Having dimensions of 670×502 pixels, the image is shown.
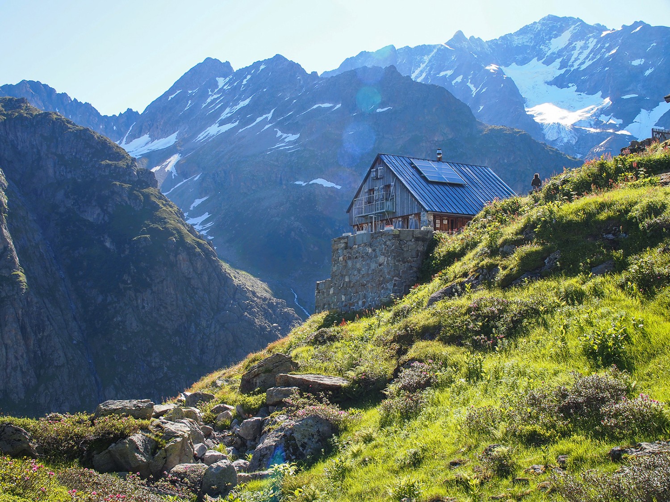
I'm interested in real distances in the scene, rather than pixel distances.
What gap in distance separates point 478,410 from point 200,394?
10.2 metres

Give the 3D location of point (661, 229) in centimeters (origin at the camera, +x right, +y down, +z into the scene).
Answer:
(728, -48, 1131)

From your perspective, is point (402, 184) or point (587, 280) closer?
point (587, 280)

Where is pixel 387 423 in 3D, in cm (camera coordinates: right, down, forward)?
(103, 338, 995)

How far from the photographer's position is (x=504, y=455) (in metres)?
7.01

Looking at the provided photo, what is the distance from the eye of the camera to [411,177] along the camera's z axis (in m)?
39.5

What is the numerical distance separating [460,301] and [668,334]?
20.0ft

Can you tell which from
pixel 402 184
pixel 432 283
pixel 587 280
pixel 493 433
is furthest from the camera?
pixel 402 184

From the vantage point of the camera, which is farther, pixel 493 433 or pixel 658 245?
pixel 658 245

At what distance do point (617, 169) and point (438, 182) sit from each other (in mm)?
22440

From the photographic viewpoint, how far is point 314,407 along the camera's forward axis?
1101 cm

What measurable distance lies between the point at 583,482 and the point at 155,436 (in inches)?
313

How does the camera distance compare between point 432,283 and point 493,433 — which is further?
point 432,283

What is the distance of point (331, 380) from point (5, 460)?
6.86 metres

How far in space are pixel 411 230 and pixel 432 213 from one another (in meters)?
14.1

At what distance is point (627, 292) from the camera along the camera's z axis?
9.94 m

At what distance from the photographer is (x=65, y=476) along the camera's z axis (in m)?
8.32

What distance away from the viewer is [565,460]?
6477mm

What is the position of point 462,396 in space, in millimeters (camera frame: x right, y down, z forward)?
(2361, 2696, 9406)

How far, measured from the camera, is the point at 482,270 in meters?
15.0

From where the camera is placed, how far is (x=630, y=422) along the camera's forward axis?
21.4ft

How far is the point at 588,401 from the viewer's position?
7.20 m

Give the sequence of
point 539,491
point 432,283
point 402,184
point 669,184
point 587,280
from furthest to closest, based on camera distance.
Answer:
point 402,184 → point 432,283 → point 669,184 → point 587,280 → point 539,491
